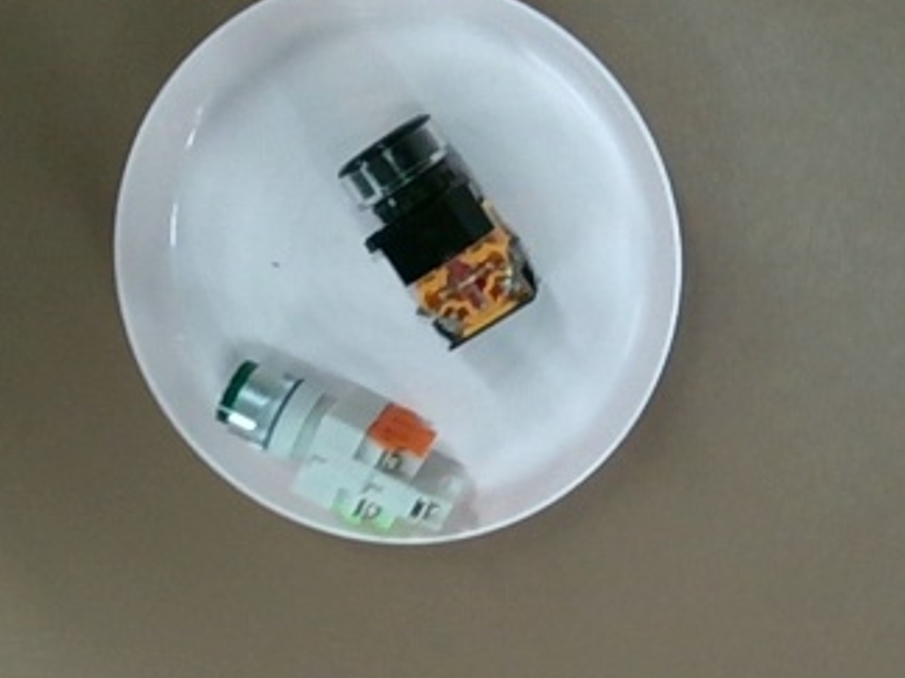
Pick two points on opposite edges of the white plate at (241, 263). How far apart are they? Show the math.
Actual size ≈ 18.5 cm
Edges: (119, 228), (680, 284)
Size in pixels = √((680 - 119)² + (284 - 228)²) = 564 px
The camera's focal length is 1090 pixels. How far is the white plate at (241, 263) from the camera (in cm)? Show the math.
Depth = focal length × actual size / size in pixels = 1090 × 18.5 / 564 = 35.8 cm
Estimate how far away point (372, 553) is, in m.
0.389
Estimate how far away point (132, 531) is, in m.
0.401
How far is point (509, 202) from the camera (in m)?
0.350
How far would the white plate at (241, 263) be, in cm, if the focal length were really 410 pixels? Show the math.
Depth = focal length × actual size / size in pixels = 410 × 18.5 / 564 = 13.4 cm
